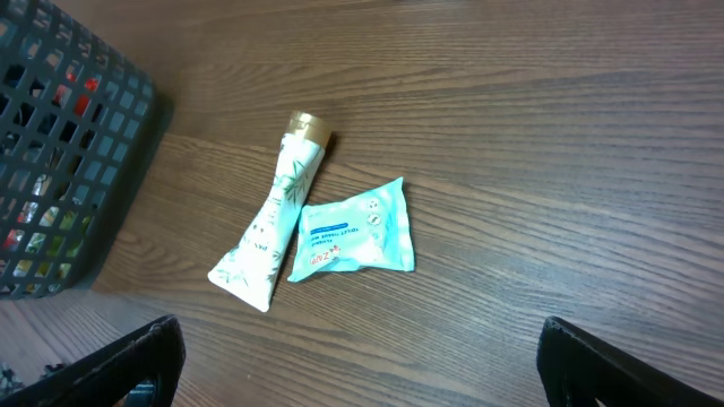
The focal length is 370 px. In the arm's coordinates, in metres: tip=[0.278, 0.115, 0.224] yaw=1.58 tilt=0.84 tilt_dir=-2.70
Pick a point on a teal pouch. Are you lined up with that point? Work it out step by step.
Teal pouch: at (353, 230)
Going straight down, the gripper lands at: (479, 326)
Gap right in the image ≈ -0.103 m
Gap up in the image ≈ 0.085 m
Image right, in the arm's axes = (cos(yaw), sin(yaw)) = (cos(1.58), sin(1.58)) = (-0.009, 1.000)
Image up, in the arm's axes = (-sin(yaw), cos(yaw)) = (-1.000, -0.009)
Move = gap right · image right + gap up · image up = -0.103 · (-0.009, 1.000) + 0.085 · (-1.000, -0.009) = (-0.084, -0.104) m
New position = tip + move = (0.278, 0.115) + (-0.084, -0.104) = (0.194, 0.011) m
Distance to move = √((-0.084)² + (-0.104)²) = 0.134 m
Lined up (within 0.02 m)? 0.134 ≥ 0.02, so no
